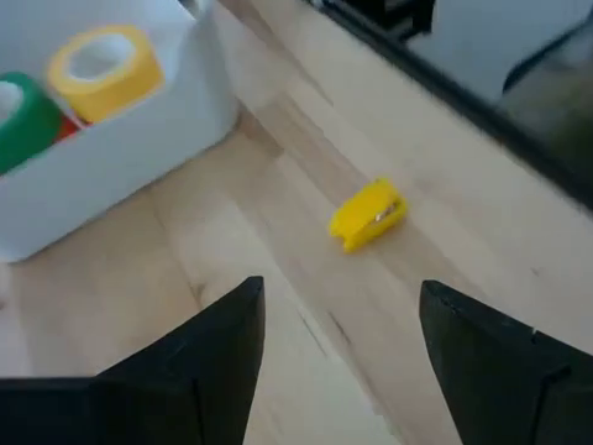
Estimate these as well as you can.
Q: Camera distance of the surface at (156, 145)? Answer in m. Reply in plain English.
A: Relative to the camera, the surface at (156, 145) sits at a depth of 0.272 m.
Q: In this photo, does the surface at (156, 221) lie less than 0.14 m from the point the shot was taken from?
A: No
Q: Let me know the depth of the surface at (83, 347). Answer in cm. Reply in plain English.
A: From the lens, the surface at (83, 347) is about 24.5 cm away.
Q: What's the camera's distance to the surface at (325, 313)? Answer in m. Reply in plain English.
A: In camera coordinates, the surface at (325, 313) has a depth of 0.233 m.
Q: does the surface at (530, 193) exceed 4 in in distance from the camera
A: Yes
